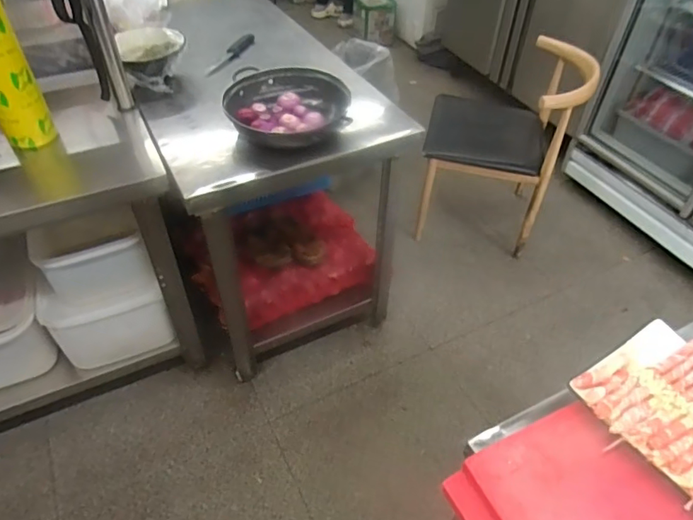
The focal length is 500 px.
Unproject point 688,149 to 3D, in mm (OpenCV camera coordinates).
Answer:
(1272, -411, 1859)

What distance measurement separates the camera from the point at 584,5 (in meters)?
2.459

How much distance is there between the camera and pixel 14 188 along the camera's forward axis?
3.776ft

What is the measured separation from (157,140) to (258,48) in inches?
21.40

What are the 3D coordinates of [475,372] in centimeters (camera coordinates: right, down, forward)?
(41.8, 36.9, 161.2)

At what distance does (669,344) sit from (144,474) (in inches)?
51.56

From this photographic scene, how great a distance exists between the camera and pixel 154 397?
150.2cm

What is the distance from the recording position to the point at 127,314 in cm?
135.2

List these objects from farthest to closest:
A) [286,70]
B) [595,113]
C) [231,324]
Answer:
1. [595,113]
2. [231,324]
3. [286,70]

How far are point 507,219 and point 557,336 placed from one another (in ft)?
1.965

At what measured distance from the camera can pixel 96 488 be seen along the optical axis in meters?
1.344

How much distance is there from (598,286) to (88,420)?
5.919ft

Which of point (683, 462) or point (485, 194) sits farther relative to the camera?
point (485, 194)

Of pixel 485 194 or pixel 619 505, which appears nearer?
pixel 619 505

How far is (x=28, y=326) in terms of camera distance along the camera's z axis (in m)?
1.282

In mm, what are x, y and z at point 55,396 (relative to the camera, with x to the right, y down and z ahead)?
(-858, 405, 1458)

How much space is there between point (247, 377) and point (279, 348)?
13.5cm

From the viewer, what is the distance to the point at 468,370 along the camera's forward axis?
5.317 ft

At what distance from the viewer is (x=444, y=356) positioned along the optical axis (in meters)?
1.657

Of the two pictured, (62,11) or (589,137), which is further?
(589,137)

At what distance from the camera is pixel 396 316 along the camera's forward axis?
1747 millimetres

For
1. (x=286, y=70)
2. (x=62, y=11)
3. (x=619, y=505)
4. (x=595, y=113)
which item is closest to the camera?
(x=619, y=505)

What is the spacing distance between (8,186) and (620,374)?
1277 millimetres
